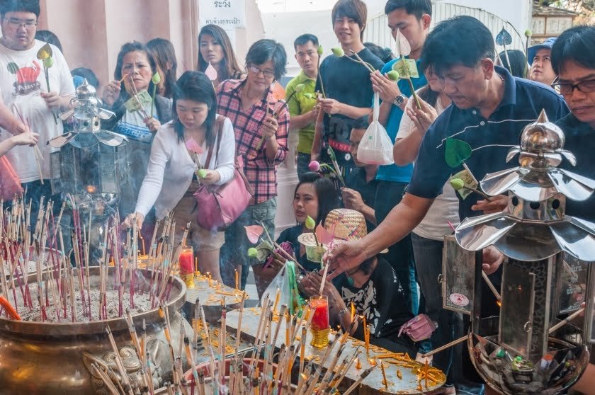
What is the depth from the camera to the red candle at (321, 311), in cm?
181.4
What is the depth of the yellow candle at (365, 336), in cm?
174.4
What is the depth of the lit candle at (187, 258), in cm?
237.9
